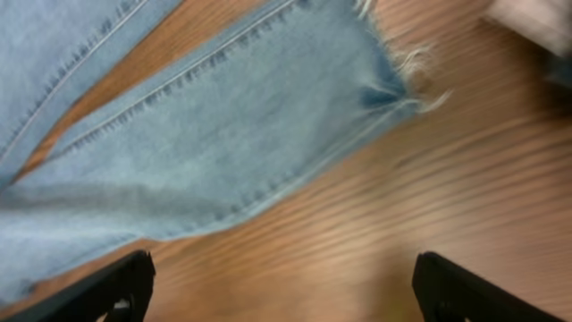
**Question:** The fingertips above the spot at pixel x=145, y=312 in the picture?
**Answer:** yes

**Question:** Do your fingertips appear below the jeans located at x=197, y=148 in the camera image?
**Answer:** yes

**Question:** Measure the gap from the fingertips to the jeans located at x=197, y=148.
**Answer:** 21.3 centimeters

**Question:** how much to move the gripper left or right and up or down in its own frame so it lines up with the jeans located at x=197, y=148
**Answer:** left: 8.5 centimeters, down: 3.7 centimeters

